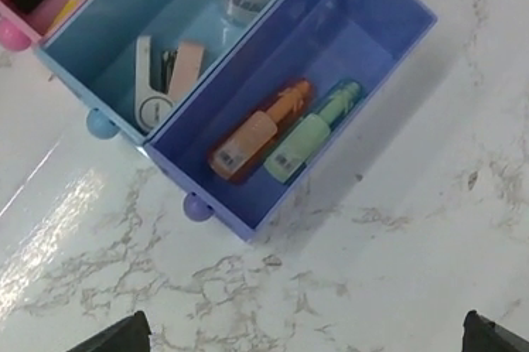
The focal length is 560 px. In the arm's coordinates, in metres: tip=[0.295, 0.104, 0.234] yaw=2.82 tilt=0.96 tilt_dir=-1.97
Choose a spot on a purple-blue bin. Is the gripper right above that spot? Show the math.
Purple-blue bin: at (347, 23)
Going straight down, the gripper lands at: (270, 314)
Error right in the picture ≈ 0.051 m
Error up in the picture ≈ 0.198 m
Picture right, in the arm's axes = (cos(yaw), sin(yaw)) = (cos(2.82), sin(2.82)) = (-0.949, 0.316)
Picture up, in the arm's axes = (-sin(yaw), cos(yaw)) = (-0.316, -0.949)
Move = error right × picture right + error up × picture up = 0.051 × (-0.949, 0.316) + 0.198 × (-0.316, -0.949) = (-0.111, -0.172) m
New position = tip + move = (0.295, 0.104) + (-0.111, -0.172) = (0.184, -0.068) m
Distance to move = √((-0.111)² + (-0.172)²) = 0.205 m
Lined up (within 0.02 m)? 0.205 ≥ 0.02, so no
